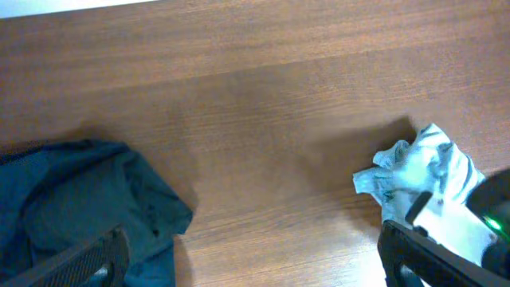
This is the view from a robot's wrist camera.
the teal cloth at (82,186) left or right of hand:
left
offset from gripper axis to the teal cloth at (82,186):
left by 22.3 centimetres and down by 12.3 centimetres
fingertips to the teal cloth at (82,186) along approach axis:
20.1 centimetres
